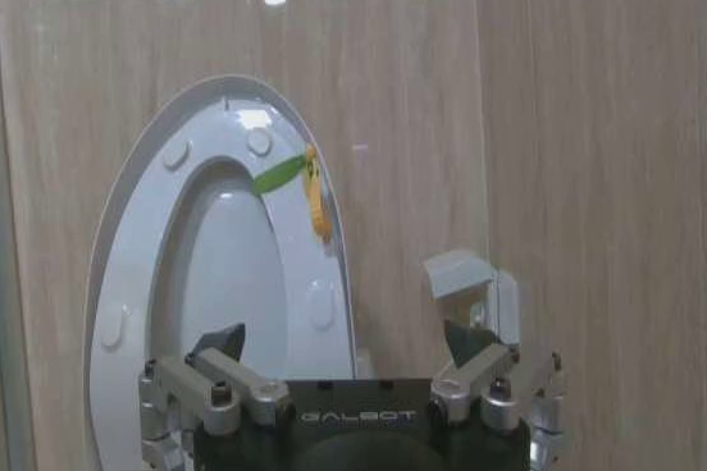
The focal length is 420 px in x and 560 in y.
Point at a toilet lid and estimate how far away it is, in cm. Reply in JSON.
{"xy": [196, 254], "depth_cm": 65.2}
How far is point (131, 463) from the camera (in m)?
0.559
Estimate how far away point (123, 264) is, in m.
0.608
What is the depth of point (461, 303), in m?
0.860
